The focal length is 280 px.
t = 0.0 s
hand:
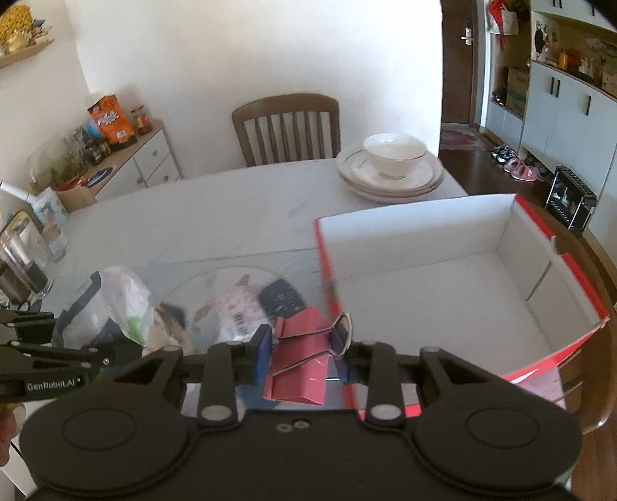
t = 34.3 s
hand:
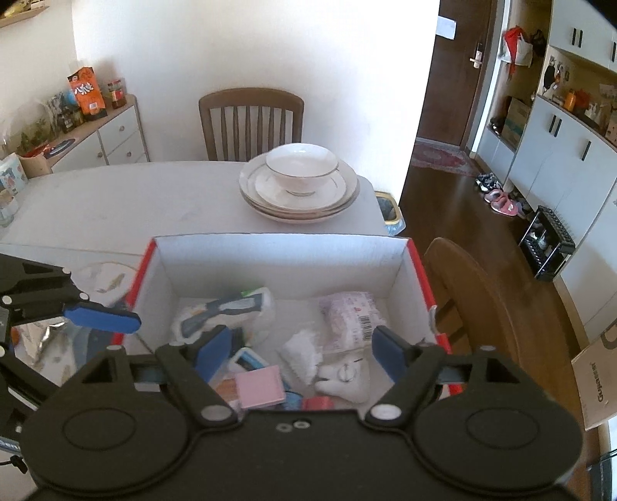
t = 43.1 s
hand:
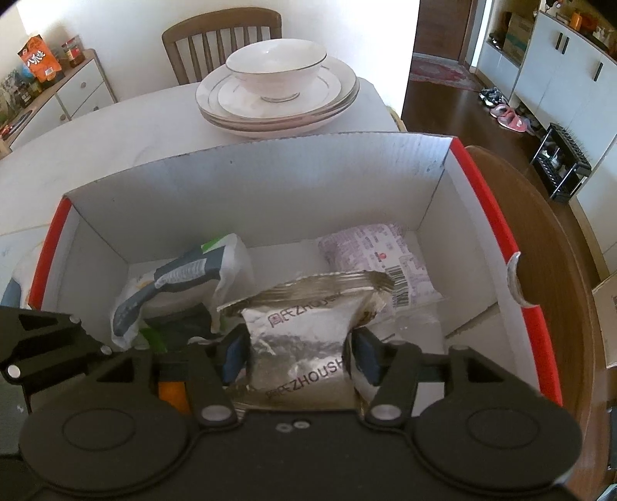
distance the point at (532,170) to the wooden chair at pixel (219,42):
74.3 in
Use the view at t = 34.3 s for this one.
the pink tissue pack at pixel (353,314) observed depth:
11.6 in
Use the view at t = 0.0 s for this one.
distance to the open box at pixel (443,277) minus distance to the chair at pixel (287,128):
-31.7 in
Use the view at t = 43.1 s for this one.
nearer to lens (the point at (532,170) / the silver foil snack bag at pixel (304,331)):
the silver foil snack bag at pixel (304,331)
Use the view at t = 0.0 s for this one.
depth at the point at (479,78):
81.2 in
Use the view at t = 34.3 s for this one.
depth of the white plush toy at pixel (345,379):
10.6 in
